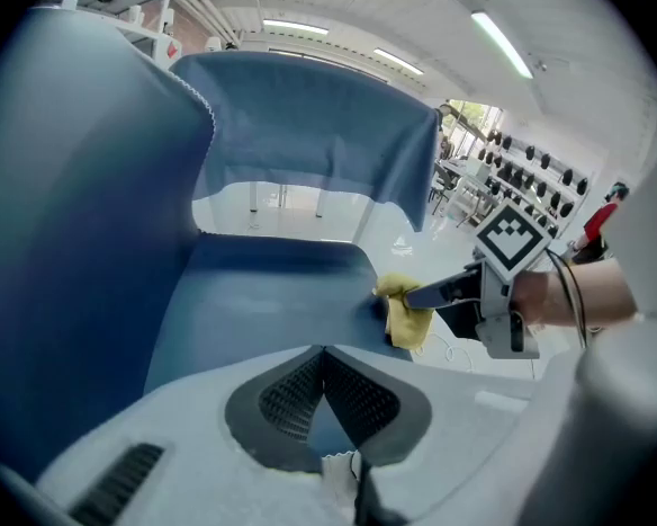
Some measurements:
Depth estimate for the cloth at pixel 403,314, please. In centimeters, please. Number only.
23.7
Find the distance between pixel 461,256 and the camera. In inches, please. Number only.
64.5
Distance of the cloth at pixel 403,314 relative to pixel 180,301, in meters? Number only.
0.332
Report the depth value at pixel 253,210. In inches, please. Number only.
44.8
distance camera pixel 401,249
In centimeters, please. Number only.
134.0
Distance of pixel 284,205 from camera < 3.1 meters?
yes
